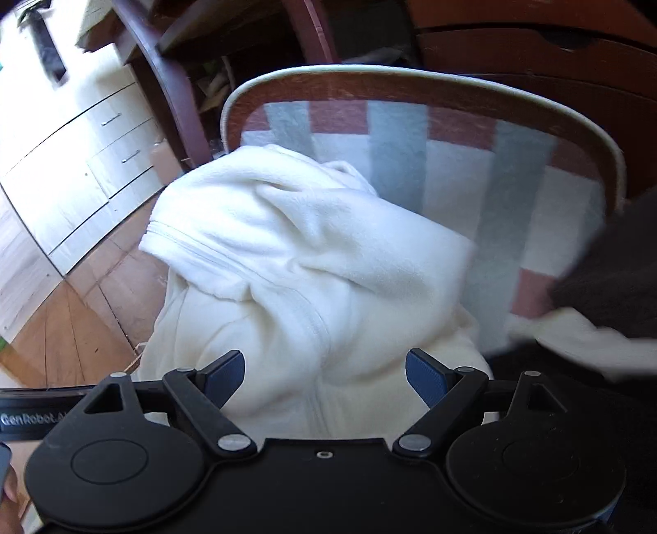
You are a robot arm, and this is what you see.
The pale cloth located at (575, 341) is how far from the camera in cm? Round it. about 18 cm
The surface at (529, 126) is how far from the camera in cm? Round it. about 20 cm
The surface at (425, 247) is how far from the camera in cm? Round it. about 19 cm
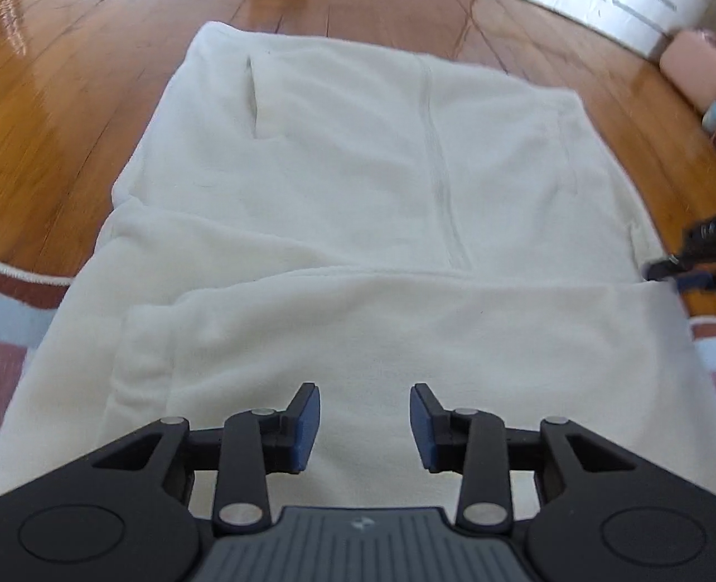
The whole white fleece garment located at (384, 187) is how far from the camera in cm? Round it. about 30 cm
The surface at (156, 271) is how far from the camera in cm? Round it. about 22 cm
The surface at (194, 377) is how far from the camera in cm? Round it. about 18 cm
